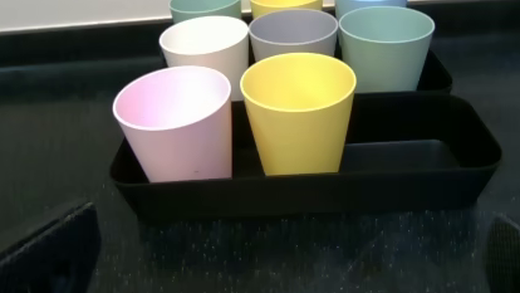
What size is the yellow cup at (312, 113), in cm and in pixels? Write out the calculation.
Real size: about 6.2 cm
Endpoints: (248, 113), (349, 113)
Size in the image = 349 - 248 = 101 px
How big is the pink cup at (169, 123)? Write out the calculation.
Real size: about 6.5 cm
Endpoints: (120, 127), (229, 120)
Size in the image = sqrt((229 - 120)^2 + (127 - 120)^2) = 109 px
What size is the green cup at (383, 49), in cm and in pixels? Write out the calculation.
Real size: about 6.4 cm
Endpoints: (342, 49), (427, 49)
Size in the image = 427 - 342 = 85 px
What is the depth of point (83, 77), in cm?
48.1
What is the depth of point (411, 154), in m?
0.32
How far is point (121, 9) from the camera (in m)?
0.49
